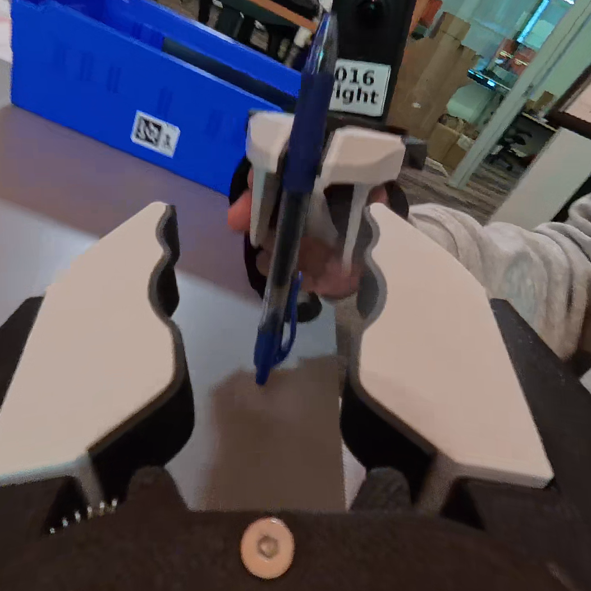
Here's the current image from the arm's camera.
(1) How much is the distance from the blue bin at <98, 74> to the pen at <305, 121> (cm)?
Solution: Looks like 30.8 centimeters.
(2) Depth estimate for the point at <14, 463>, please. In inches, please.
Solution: Roughly 2.5 inches.
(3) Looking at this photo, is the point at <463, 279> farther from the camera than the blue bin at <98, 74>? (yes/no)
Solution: no
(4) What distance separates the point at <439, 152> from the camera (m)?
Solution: Estimated at 4.506 meters.
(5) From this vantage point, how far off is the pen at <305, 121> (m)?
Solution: About 0.139 meters.
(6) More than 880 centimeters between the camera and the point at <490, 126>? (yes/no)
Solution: no
